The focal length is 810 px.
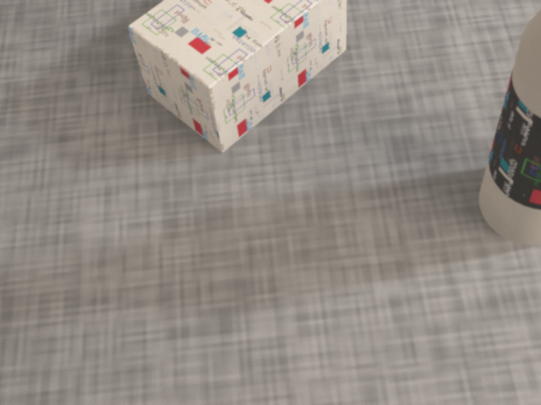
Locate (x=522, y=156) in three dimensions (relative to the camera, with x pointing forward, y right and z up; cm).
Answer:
(42.0, 13.2, 2.4)

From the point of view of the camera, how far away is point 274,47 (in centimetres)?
50.4

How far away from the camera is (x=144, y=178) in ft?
1.732

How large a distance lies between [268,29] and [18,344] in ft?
0.787

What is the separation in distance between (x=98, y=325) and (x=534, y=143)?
26.4 centimetres

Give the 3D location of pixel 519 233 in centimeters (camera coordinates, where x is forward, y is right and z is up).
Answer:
(47.4, 14.7, -1.8)

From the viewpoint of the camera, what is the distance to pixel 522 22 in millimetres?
577

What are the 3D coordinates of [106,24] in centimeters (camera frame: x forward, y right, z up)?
(60.5, -12.2, 13.2)

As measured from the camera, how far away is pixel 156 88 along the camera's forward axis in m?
0.546

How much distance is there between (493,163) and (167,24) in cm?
21.7

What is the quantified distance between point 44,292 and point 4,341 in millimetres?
36

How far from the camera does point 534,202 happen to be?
0.444 metres

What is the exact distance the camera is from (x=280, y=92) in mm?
542

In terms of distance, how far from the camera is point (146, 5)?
24.13 inches

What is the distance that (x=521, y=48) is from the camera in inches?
15.09

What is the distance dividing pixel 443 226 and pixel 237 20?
0.594 ft

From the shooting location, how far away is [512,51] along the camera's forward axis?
0.563 m
